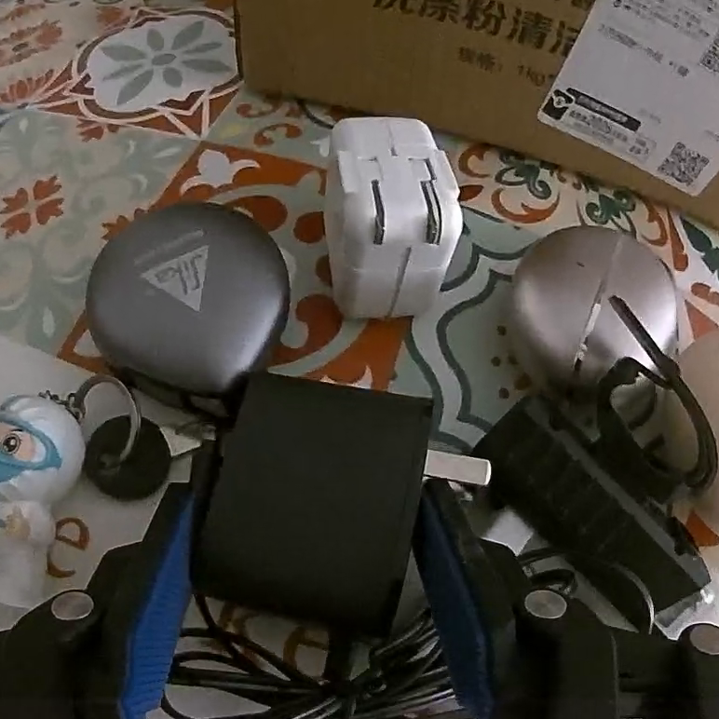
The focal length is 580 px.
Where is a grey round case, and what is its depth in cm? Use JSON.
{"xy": [187, 295], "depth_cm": 13.9}
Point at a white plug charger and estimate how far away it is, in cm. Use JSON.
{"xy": [392, 230], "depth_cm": 13.2}
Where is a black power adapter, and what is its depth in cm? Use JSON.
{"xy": [318, 454], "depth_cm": 11.4}
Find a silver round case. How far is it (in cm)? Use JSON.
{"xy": [592, 295], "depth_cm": 14.1}
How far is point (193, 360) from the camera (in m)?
0.135
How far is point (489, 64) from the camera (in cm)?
17.6
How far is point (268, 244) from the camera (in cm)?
15.1
